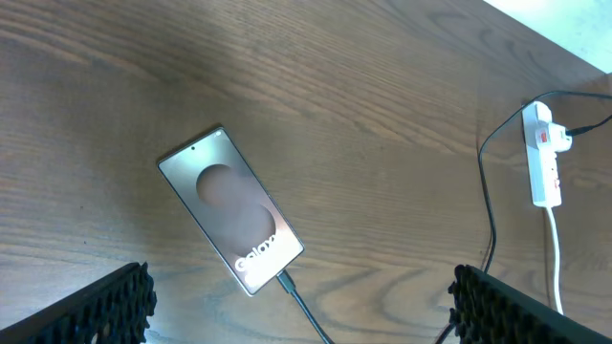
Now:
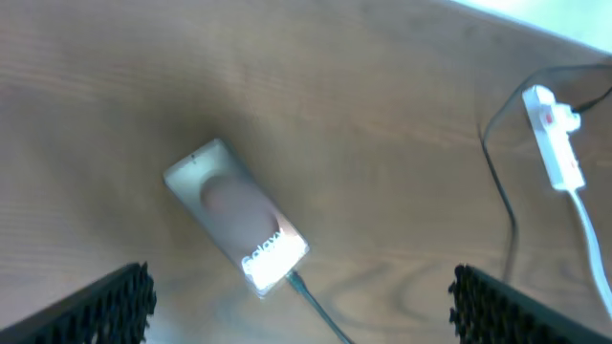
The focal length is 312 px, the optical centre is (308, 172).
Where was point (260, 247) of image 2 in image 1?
[256, 250]
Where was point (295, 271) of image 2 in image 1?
[285, 271]
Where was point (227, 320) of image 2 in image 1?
[215, 316]
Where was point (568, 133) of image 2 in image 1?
[557, 152]
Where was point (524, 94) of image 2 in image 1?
[525, 109]
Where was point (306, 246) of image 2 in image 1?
[300, 246]
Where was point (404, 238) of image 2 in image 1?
[393, 244]
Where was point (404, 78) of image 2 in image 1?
[414, 78]
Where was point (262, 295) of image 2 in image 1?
[251, 293]
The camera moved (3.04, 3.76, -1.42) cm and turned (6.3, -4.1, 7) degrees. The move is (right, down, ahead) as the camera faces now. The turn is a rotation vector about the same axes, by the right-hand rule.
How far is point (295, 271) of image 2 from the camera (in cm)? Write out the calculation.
Match in image 1: (285, 271)
Lens distortion: small
Without the rotation = (285, 271) rotated by (-6.3, 4.1, -7) degrees = (322, 311)
Disparity in y = 311 - 271 = 40 px
Pixels from centre = 311 - 172 = 139 px
Depth = (focal length * move down - pixels from centre * move ahead) / disparity = (312 * 3.76 - 139 * (-1.42)) / 40 = (1173.12 - (-197.38)) / 40 = 1370.5 / 40 = 34.3 cm
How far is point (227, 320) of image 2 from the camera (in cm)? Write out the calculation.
Match in image 1: (215, 316)
Lens distortion: small
Without the rotation = (215, 316) rotated by (-6.3, 4.1, -7) degrees = (255, 367)
Disparity in y = 367 - 320 = 47 px
Pixels from centre = 367 - 172 = 195 px
Depth = (focal length * move down - pixels from centre * move ahead) / disparity = (312 * 3.76 - 195 * (-1.42)) / 47 = (1173.12 - (-276.9)) / 47 = 1450.02 / 47 = 30.9 cm
